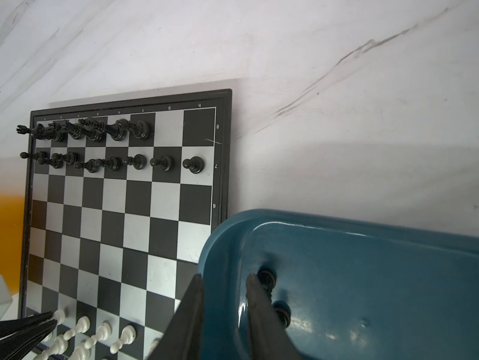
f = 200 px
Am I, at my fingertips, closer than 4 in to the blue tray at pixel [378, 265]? no
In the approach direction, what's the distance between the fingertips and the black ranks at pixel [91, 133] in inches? 6.9 in
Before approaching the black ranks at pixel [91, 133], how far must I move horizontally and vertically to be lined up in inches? left by 6.1 in, up by 0.6 in
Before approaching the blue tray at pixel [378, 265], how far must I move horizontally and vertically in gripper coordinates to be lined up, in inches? right by 4.9 in, down by 1.8 in
